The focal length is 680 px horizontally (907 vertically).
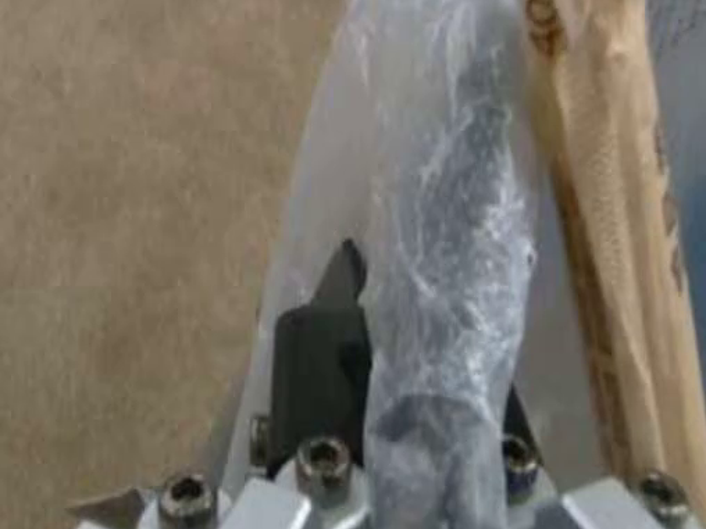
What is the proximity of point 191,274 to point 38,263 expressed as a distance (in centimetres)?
10.6

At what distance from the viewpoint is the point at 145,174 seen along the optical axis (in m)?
0.52

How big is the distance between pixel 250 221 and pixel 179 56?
0.15 metres

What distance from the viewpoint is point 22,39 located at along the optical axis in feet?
1.79

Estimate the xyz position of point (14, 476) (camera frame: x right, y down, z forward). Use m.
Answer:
(-0.203, 0.095, 0.387)

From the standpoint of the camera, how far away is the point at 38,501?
38.6 cm

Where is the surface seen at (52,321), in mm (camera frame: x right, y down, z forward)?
(-202, 28, 439)

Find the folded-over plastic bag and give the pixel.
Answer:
(444, 256)

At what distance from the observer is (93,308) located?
1.490 feet

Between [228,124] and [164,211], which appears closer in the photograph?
[164,211]

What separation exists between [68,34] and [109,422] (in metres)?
0.28

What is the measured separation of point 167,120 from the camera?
1.836ft

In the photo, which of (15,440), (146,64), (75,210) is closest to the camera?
(15,440)

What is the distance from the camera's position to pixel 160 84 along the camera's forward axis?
1.890 feet

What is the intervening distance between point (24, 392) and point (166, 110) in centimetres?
22.5

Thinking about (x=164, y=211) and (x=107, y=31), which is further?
(x=107, y=31)

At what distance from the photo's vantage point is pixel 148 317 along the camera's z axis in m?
0.47

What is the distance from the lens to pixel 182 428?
0.44 metres
